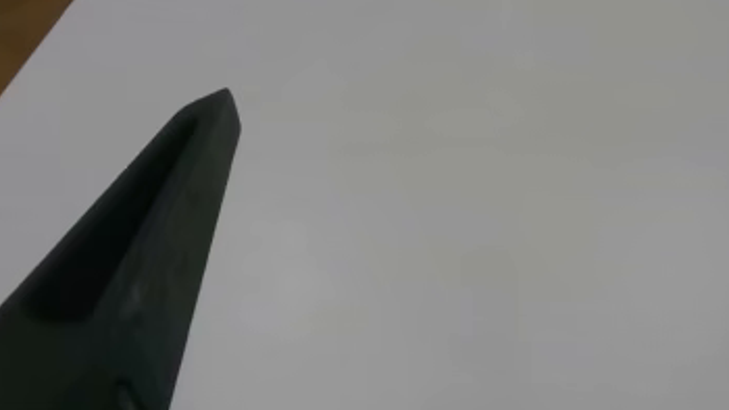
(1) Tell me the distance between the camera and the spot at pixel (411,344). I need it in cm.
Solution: 25.3cm.
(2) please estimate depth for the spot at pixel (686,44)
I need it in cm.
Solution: 35.1cm.
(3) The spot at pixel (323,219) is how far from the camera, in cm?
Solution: 29.8cm.
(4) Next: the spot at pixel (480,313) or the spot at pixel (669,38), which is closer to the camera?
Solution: The spot at pixel (480,313).
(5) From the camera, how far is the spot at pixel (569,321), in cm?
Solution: 25.1cm.
